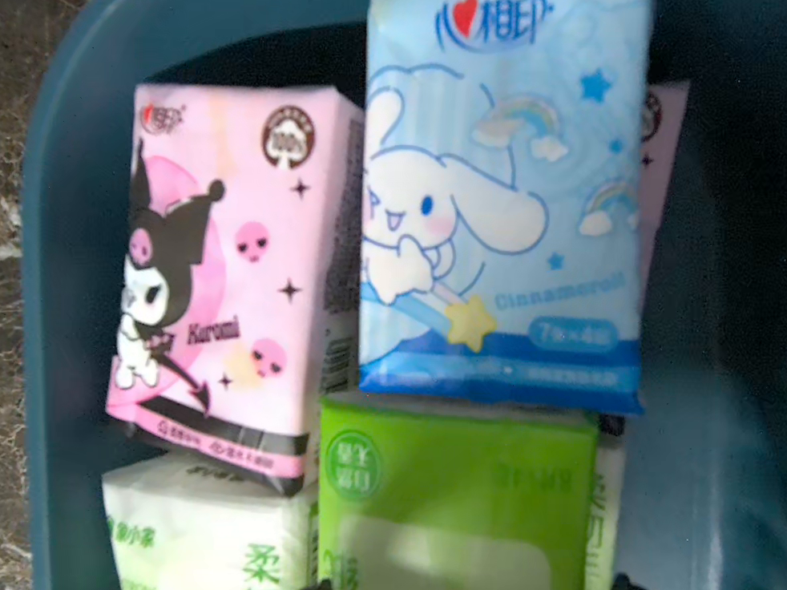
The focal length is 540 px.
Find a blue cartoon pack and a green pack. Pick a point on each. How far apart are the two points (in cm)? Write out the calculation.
Blue cartoon pack: pixel (500, 275), depth ≈ 9.4 cm
Green pack: pixel (452, 512), depth ≈ 9.6 cm
Difference in the image plane ≈ 4.0 cm
Depth difference = 9.6 − 9.4 = 0.2 cm
Straight-line distance = √(difference in the image plane² + depth difference²) = √(4.0² + 0.2²) = 4.0 cm
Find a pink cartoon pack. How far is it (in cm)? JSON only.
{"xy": [239, 301], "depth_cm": 10.7}
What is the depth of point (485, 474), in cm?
9.5
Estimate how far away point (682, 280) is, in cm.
14.0
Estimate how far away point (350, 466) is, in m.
0.102
